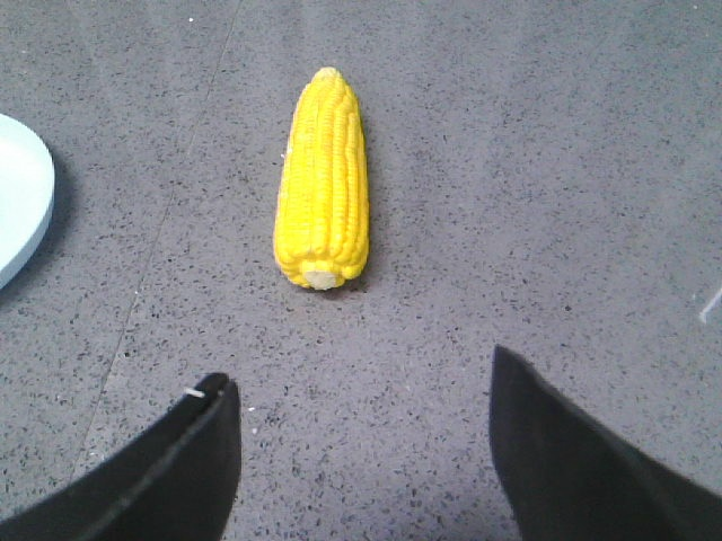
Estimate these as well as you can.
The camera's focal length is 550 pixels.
The horizontal offset in the image from the tool tip to the corn is 2.2 cm left.
The distance from the fingertips to the plate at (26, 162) is 32.4 cm.
Depth-wise, along the approach, the corn lies in front of the fingers by 17.6 cm.
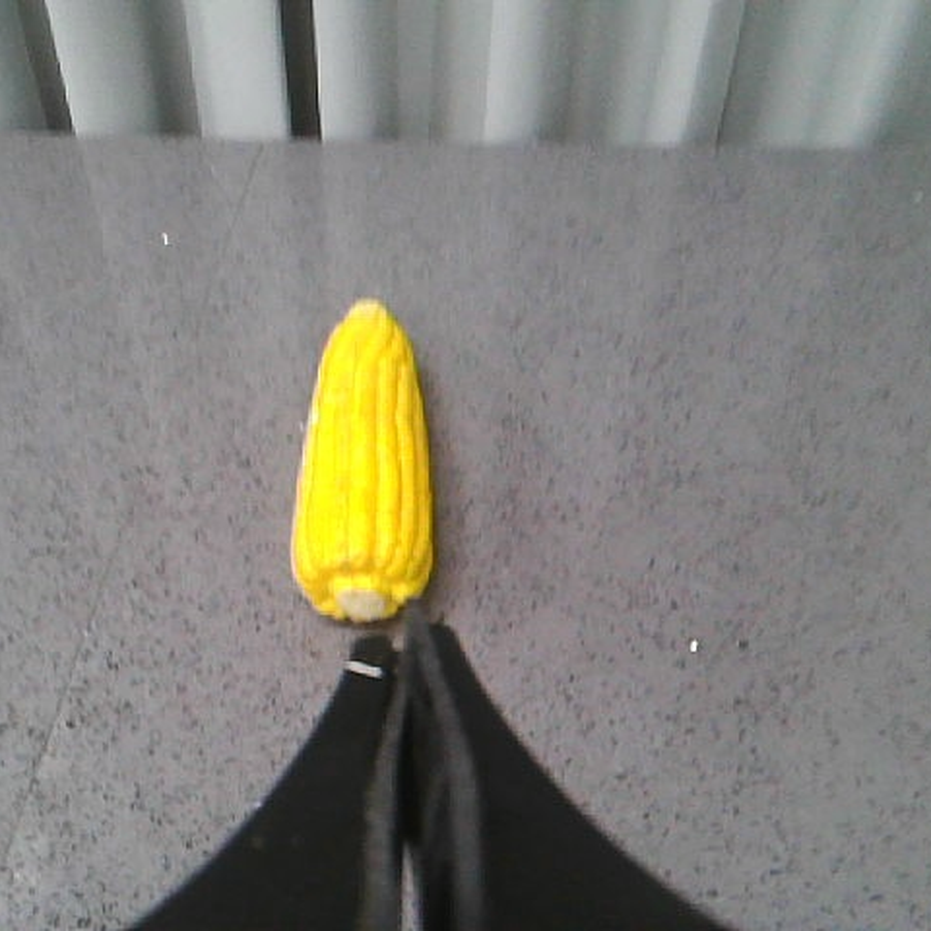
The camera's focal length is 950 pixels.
The horizontal offset in the image from the tool tip to the corn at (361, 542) is 1.5 cm left.
Depth-wise, along the approach, the corn lies in front of the fingers by 19.3 cm.
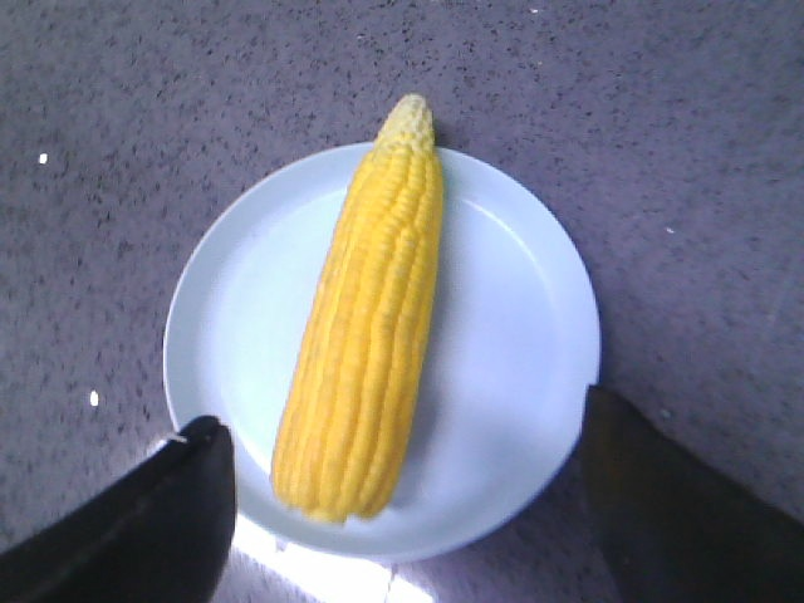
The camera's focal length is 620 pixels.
The horizontal offset in the image from the tool tip to the plate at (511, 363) is 4.5 cm right.
Depth-wise, along the approach, the plate lies in front of the fingers by 14.1 cm.
